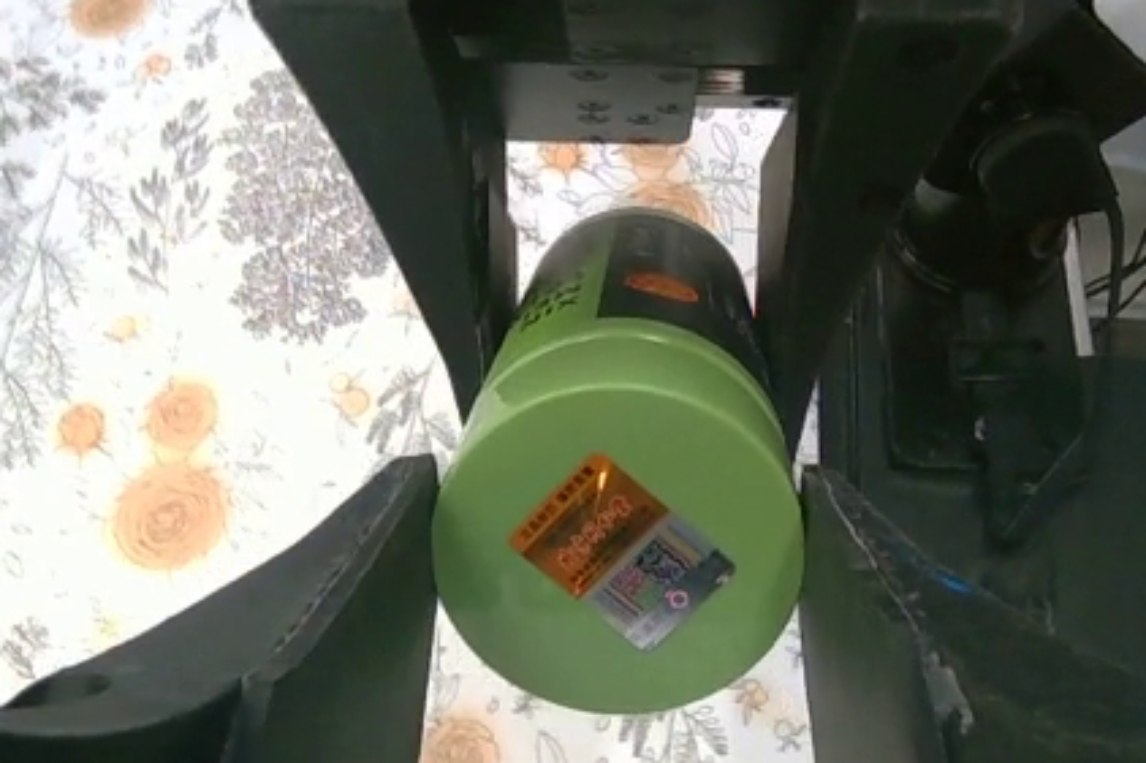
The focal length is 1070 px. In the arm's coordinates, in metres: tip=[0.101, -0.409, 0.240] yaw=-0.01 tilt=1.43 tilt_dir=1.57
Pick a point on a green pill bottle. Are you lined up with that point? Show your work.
Green pill bottle: at (615, 536)
Where the gripper would land if it went straight down: (623, 491)
Error right in the image ≈ 0.000 m
Error up in the image ≈ -0.010 m
Image right, in the arm's axes = (cos(yaw), sin(yaw)) = (cos(-0.01), sin(-0.01)) = (1.000, -0.010)
Image up, in the arm's axes = (-sin(yaw), cos(yaw)) = (0.010, 1.000)
Move = error right × image right + error up × image up = 0.000 × (1.000, -0.010) + (-0.010) × (0.010, 1.000) = (0.000, -0.010) m
New position = tip + move = (0.101, -0.409) + (0.000, -0.010) = (0.101, -0.419) m
Length of the move = √(0.000² + (-0.010)²) = 0.010 m
Lined up (within 0.02 m)? 0.010 < 0.02, so yes
